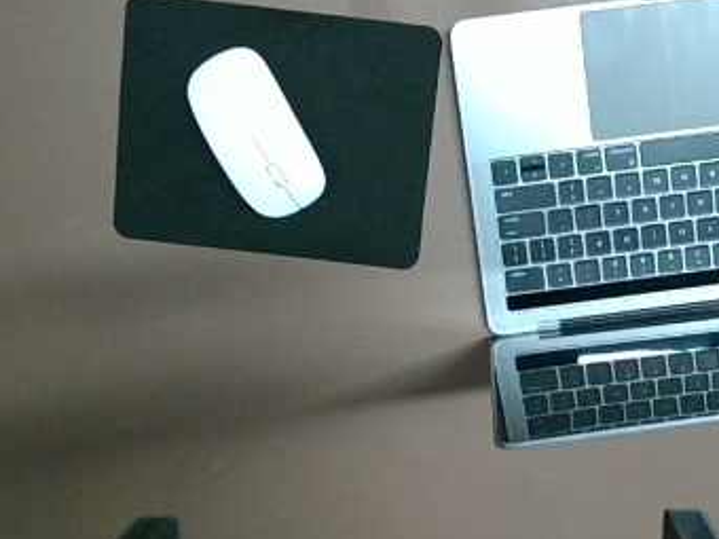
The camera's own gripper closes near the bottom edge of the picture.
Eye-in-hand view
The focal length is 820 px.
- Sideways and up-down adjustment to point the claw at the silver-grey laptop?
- 16.0 centimetres right; 7.3 centimetres up
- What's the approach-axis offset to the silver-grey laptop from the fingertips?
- about 38.8 centimetres
